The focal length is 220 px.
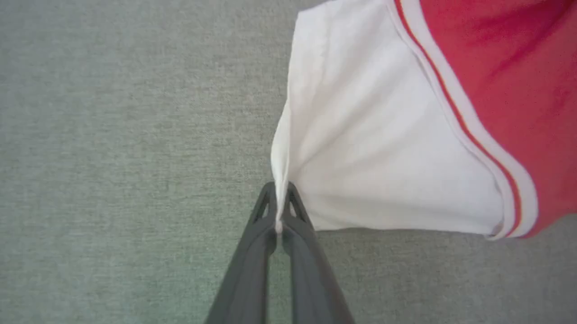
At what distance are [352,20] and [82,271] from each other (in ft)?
0.65

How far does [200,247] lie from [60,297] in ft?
0.24

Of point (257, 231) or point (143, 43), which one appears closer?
point (257, 231)

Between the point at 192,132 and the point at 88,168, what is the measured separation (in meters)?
0.06

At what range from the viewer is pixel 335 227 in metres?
0.11

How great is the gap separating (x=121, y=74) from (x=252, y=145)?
0.09 m

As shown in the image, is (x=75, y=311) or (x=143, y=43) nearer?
(x=75, y=311)

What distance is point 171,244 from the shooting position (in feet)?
0.35

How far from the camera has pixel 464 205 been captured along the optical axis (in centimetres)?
11.2

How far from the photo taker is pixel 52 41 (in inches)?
4.99

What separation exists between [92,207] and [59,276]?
0.04 m

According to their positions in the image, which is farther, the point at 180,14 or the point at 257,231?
the point at 180,14

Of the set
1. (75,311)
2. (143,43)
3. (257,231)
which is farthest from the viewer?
(143,43)

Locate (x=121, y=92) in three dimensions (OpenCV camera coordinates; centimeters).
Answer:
(-9.3, -4.5, 11.9)

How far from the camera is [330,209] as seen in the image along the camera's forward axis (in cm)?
11.0

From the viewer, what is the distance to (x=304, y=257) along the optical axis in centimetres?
6.8

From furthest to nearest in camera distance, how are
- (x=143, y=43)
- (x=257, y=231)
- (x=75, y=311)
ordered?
(x=143, y=43)
(x=75, y=311)
(x=257, y=231)

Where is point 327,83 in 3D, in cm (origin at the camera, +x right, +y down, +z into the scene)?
(2.1, -4.8, 11.8)

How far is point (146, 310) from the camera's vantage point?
0.337ft

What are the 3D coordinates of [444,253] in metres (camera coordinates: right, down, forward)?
(0.083, 0.043, 0.115)

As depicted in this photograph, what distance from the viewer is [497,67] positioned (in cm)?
12.5

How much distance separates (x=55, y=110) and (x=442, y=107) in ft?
0.71

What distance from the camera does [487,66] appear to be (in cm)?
12.6
